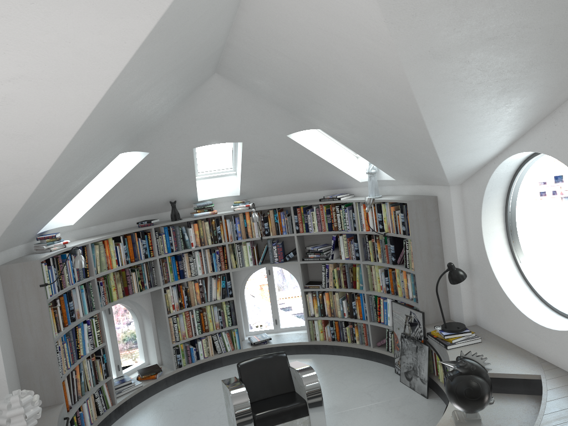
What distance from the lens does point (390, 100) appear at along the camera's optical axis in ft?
10.6

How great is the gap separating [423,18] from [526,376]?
312cm

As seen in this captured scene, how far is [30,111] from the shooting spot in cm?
231

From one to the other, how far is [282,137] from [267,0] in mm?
3012

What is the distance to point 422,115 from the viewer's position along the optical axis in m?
3.24

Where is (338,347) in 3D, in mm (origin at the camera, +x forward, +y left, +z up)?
(6486, -713, -1969)

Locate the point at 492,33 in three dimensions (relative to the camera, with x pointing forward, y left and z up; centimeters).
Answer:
(249, -106, 83)

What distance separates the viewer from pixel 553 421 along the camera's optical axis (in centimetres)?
329

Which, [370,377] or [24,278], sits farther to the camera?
[370,377]

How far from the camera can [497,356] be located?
433 centimetres

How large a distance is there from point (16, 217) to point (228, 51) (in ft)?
6.47

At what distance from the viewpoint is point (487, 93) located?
10.3ft

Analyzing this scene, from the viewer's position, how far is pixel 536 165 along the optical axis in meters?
29.4

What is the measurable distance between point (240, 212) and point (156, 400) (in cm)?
252

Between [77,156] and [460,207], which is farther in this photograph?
[460,207]

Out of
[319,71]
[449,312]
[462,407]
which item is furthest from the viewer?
[449,312]

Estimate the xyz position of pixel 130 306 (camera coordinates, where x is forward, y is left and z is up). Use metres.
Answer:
(6.42, 2.01, -1.41)

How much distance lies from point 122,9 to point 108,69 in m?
0.38

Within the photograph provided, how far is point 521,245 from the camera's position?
20.7m

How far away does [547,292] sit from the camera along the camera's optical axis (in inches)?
715

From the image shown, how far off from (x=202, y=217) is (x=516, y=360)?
3977 millimetres

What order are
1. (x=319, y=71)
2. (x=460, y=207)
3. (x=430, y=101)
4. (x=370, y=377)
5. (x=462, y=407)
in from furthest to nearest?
(x=370, y=377) > (x=460, y=207) > (x=462, y=407) > (x=319, y=71) > (x=430, y=101)
